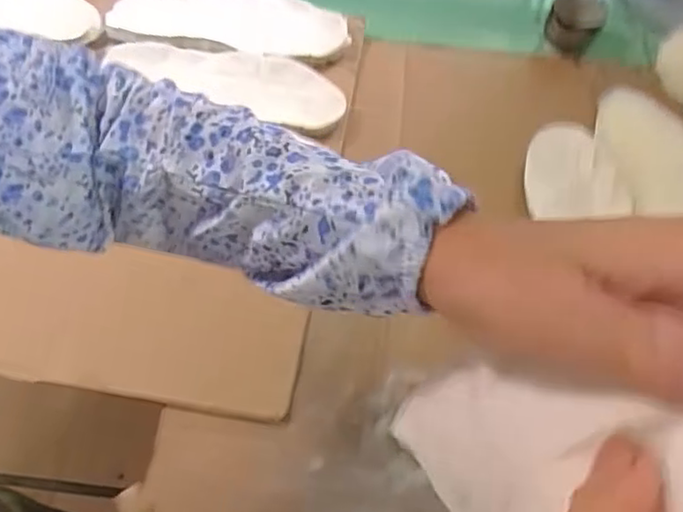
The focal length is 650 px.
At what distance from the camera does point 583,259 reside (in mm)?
215

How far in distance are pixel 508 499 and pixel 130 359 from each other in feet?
1.297

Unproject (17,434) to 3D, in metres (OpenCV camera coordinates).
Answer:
(-0.560, 0.309, 1.085)

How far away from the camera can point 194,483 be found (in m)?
0.509

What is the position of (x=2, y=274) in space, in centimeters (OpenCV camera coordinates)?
(-31.4, 1.7, 58.4)

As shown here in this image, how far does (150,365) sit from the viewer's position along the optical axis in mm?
547

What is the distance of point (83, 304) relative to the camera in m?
0.558

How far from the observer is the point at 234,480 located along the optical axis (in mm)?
518

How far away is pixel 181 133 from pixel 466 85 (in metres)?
0.603

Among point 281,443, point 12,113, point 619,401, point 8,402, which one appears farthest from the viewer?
point 8,402

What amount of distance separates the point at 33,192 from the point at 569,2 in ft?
2.269

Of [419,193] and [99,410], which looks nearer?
[419,193]

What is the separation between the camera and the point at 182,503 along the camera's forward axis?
0.494 m

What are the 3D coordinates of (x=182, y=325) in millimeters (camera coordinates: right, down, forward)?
(-136, 60, 550)

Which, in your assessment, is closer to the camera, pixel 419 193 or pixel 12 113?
pixel 419 193

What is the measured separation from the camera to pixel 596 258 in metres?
0.214

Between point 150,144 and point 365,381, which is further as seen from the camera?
point 365,381

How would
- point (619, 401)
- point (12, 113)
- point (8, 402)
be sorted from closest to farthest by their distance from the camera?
point (619, 401)
point (12, 113)
point (8, 402)

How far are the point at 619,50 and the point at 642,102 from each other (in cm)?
20.8

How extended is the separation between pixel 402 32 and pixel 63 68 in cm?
67.6

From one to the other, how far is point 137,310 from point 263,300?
108mm

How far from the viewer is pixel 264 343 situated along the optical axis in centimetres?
55.5

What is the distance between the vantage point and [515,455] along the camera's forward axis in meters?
0.235
